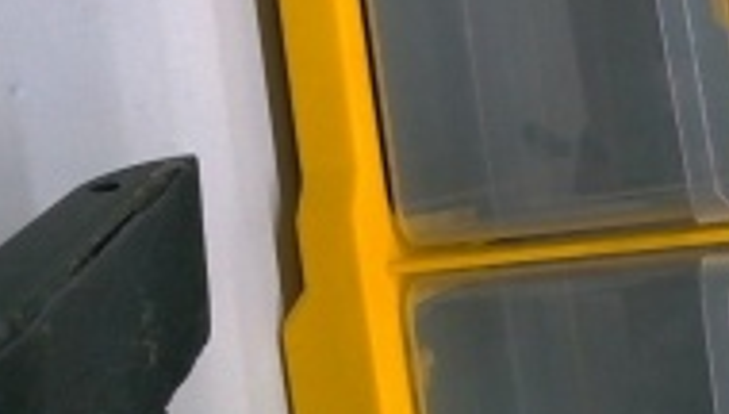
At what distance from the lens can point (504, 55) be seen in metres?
0.180

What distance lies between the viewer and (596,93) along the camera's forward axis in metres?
0.170

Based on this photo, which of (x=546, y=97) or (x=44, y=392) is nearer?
(x=44, y=392)

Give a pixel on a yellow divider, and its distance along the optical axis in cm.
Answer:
(335, 147), 19.0 cm

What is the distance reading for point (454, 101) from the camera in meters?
0.186

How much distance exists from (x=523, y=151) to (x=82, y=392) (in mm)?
122

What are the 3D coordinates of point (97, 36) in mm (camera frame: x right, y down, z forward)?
(-47, -31, 158)

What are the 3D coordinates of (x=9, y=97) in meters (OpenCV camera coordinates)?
(-0.055, -0.018, 0.141)

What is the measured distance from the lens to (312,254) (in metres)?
0.191

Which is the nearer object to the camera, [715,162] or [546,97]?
[715,162]

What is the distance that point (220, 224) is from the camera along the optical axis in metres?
0.183

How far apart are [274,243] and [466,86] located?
57 mm

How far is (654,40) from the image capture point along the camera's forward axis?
161 mm

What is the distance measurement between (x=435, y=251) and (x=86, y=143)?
7.6 centimetres

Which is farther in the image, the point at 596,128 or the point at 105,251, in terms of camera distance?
the point at 596,128

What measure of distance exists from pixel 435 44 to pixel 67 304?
12.9 cm

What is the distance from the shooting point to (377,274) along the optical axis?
0.618 feet

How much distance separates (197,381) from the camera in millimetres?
173
